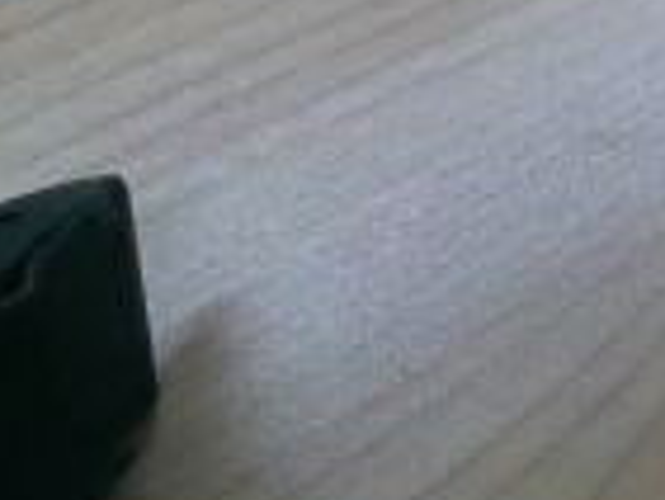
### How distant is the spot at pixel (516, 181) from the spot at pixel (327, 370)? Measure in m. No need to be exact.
0.03 m

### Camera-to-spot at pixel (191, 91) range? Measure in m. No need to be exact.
0.12 m

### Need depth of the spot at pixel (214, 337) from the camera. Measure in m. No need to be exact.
0.10 m

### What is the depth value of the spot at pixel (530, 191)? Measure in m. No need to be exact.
0.10 m

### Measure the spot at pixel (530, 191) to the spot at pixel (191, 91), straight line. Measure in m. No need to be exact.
0.04 m

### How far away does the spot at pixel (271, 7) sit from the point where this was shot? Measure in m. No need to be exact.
0.12 m

